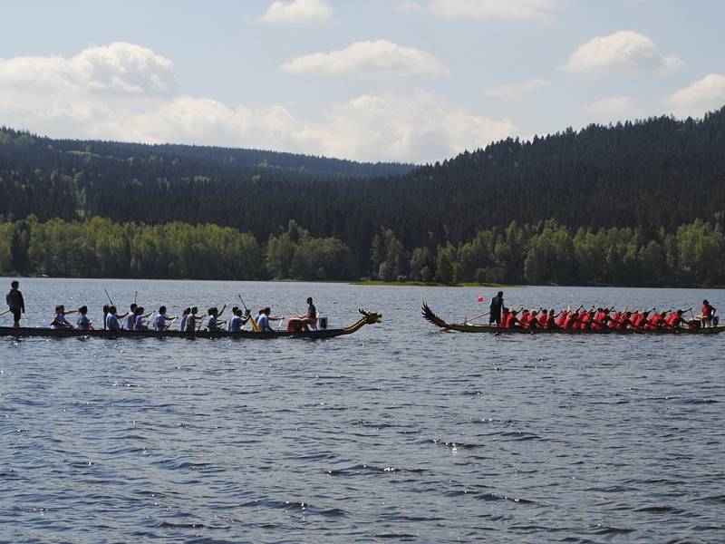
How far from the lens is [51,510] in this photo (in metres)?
18.7

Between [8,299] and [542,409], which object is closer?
[542,409]

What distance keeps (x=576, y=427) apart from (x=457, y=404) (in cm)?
498

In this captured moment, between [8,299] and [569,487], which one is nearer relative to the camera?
[569,487]

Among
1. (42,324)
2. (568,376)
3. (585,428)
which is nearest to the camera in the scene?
(585,428)

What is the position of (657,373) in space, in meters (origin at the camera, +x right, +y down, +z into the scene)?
(12.22, 4.19, 41.34)

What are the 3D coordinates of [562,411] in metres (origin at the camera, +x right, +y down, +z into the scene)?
(6.10, 4.25, 30.45)

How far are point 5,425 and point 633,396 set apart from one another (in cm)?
2017

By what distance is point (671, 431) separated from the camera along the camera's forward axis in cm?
2709

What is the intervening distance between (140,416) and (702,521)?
1598 cm

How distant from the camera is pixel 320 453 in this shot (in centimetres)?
2345

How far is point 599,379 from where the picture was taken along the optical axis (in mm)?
38875

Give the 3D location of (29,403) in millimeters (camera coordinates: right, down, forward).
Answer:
(-10099, 3998, 30250)

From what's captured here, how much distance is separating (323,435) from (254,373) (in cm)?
1390

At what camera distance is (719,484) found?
21.1 meters

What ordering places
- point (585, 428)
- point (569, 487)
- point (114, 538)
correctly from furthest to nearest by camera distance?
point (585, 428)
point (569, 487)
point (114, 538)

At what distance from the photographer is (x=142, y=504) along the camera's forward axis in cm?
1909

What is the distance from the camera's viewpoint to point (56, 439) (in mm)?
24703

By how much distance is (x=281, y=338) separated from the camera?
183 feet

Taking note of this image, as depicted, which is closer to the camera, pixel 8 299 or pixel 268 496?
pixel 268 496

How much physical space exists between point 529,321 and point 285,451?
35579 millimetres

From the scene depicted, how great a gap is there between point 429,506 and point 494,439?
6685mm

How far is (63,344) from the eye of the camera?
164ft
